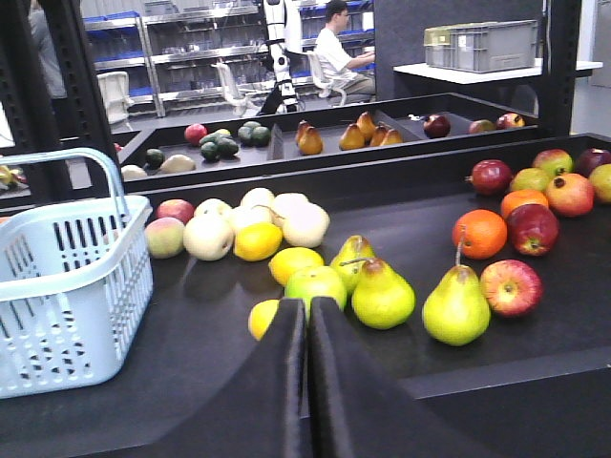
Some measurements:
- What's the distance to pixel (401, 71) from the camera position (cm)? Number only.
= 310.1
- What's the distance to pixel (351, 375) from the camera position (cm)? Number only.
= 8.1
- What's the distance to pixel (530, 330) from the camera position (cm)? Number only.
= 56.5
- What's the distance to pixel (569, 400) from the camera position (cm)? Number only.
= 40.7
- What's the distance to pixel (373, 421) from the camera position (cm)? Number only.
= 6.7
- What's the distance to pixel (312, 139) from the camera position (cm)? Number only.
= 142.0
